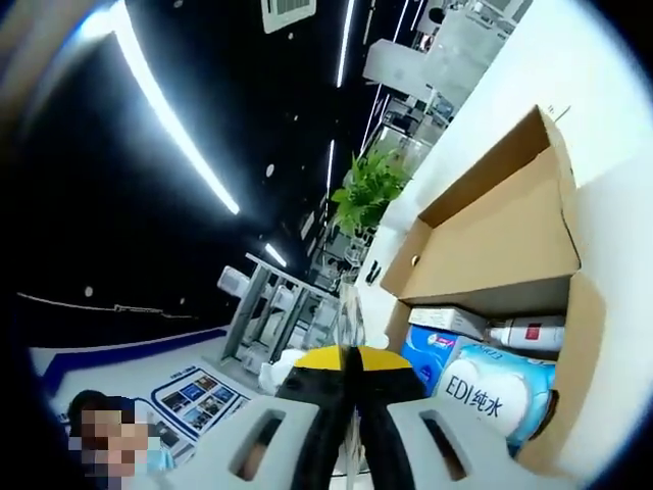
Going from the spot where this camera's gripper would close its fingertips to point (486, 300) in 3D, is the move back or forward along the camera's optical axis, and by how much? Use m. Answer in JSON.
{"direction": "forward", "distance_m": 0.035}

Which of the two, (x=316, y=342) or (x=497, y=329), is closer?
(x=497, y=329)

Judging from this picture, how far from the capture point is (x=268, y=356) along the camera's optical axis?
2.219 m

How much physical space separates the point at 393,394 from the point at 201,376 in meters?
2.457

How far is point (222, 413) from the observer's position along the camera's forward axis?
120.1cm

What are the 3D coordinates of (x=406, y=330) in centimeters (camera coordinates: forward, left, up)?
(32.1, -10.0, -13.1)

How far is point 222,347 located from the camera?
6.955 feet

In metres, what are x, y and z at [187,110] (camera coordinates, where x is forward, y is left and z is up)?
(1.263, 1.465, 1.285)

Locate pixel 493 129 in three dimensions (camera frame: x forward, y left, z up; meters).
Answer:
(0.376, -0.368, 0.298)

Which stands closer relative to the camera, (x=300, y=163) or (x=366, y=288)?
(x=366, y=288)

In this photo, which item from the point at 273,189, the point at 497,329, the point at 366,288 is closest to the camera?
the point at 497,329

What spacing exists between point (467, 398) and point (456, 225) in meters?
0.235

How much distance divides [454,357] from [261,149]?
3.289 m

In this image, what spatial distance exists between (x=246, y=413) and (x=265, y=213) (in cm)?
404.2

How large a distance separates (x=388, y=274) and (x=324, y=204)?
5.630 metres

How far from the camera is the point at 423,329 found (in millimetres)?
275

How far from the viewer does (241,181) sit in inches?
105.74

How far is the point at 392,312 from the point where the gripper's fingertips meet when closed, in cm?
22.3

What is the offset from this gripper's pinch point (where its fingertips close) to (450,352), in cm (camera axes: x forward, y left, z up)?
(6.2, -10.1, -5.5)

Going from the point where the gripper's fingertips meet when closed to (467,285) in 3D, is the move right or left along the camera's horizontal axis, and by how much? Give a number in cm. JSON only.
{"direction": "right", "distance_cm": 10.2}

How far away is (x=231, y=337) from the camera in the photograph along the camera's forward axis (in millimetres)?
2198

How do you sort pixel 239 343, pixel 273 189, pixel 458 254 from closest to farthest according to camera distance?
pixel 458 254, pixel 239 343, pixel 273 189

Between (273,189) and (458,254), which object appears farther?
(273,189)

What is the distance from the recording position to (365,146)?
17.749 feet

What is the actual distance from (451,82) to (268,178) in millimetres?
3212

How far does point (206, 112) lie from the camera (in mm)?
1495

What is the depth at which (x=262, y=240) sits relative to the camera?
157.85 inches
